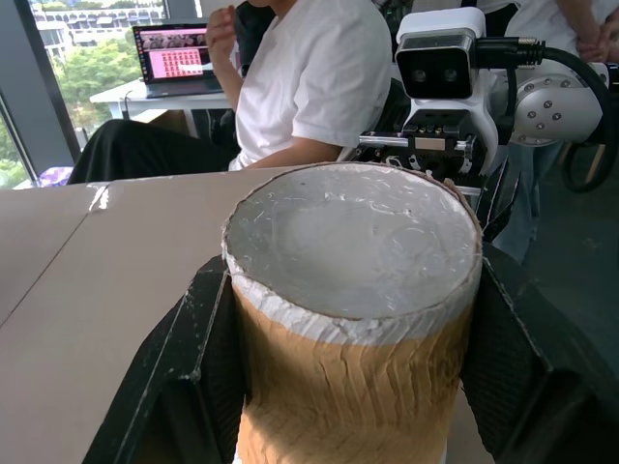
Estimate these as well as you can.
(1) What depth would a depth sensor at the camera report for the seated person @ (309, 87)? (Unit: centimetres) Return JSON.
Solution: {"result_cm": 77.9}
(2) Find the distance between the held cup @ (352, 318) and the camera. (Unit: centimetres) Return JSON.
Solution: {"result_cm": 6.1}
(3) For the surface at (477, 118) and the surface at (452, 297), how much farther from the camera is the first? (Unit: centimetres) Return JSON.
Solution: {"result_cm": 16.4}
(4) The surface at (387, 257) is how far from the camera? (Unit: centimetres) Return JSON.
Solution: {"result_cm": 7.5}
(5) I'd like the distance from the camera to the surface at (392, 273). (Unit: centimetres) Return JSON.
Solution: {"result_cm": 7.1}
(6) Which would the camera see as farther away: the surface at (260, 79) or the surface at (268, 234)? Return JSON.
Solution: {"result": "surface at (260, 79)"}
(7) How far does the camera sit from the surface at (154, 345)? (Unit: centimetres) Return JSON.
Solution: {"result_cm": 6.2}
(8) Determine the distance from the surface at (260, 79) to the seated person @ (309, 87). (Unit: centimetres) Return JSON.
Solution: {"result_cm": 14.1}
